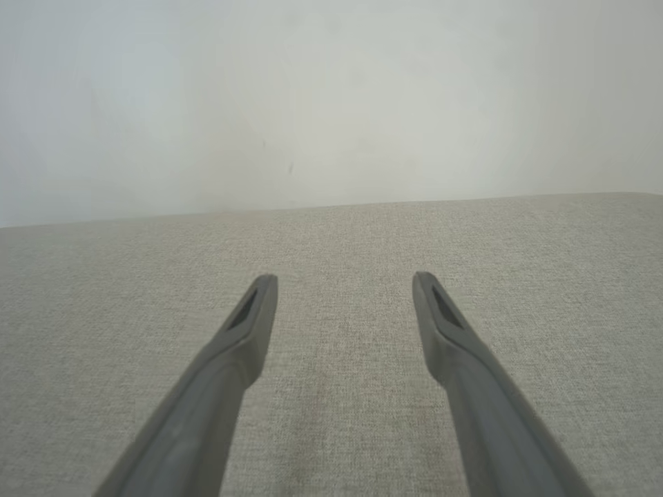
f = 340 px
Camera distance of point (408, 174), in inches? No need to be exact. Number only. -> 20
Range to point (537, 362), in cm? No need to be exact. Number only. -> 16
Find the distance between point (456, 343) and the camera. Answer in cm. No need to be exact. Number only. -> 8
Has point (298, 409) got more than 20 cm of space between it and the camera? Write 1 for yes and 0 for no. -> 0
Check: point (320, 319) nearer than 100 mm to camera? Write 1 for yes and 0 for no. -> 0
